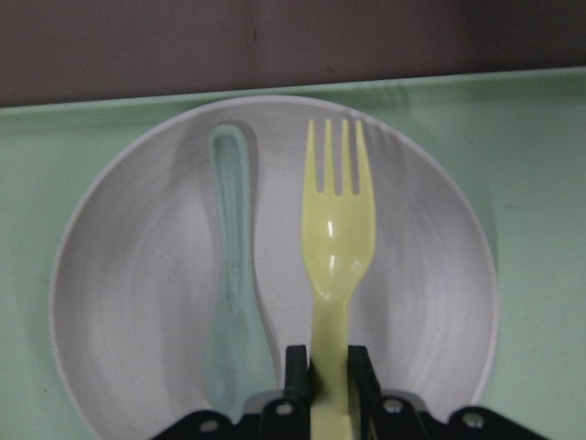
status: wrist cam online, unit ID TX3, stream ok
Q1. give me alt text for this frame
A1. Black gripper at the handle of a yellow fork, next to a pale green utensil on a whitish plate.

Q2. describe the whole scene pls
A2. A whitish round plate sits on a light green surface with a dark brownish area behind it. A yellow fork and a pale green utensil lie side by side on the plate. Black gripper fingers reach in from the bottom, around the handle of the fork.

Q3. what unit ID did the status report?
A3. TX3

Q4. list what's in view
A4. A yellow fork, a pale green utensil, a whitish round plate, a light green surface under it and black gripper fingers.

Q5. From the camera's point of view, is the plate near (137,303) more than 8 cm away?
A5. yes

